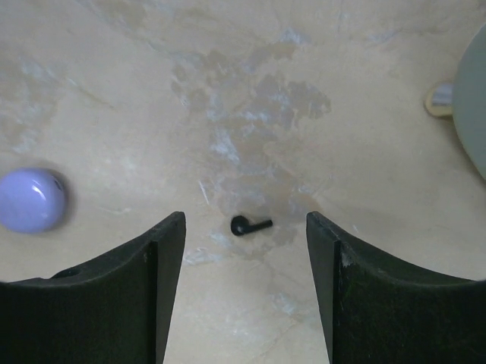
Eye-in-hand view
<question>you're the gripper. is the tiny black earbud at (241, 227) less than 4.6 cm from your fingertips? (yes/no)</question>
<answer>No</answer>
